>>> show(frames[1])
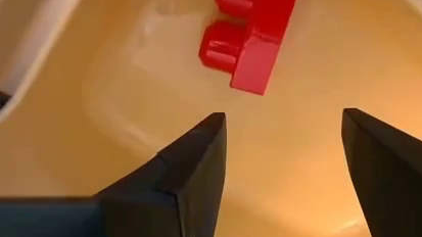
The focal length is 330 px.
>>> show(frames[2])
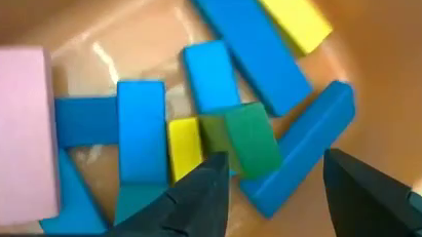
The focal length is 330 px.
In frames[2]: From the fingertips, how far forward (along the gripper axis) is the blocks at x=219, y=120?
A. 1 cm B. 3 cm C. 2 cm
B
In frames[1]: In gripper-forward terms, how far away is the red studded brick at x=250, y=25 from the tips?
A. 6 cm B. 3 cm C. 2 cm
A
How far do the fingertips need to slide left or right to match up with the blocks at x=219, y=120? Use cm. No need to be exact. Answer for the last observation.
Left: 2 cm.
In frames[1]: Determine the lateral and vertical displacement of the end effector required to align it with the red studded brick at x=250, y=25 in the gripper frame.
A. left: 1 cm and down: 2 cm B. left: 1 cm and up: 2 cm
B
